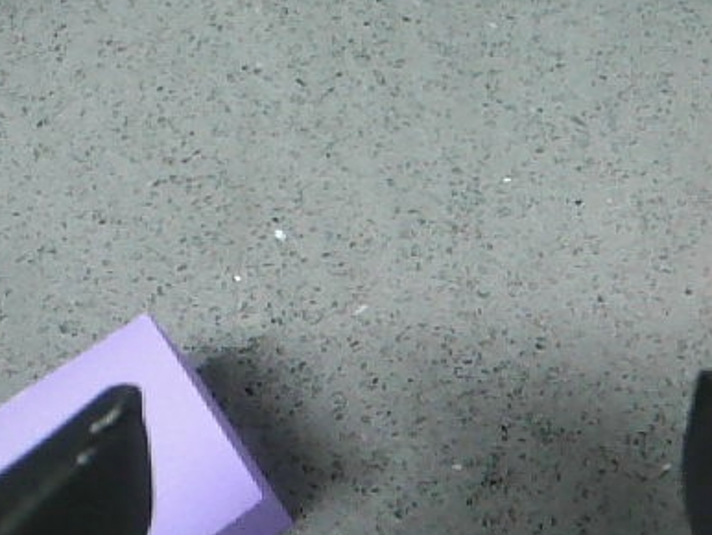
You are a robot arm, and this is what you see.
How far from the camera would you say the spot at (165, 172) is? In cm, please.
33.3 centimetres

What distance is the spot at (576, 96) from the camera at? In cm, please.
33.6 centimetres

what depth is the spot at (602, 397) at
In cm, please.
29.7 centimetres

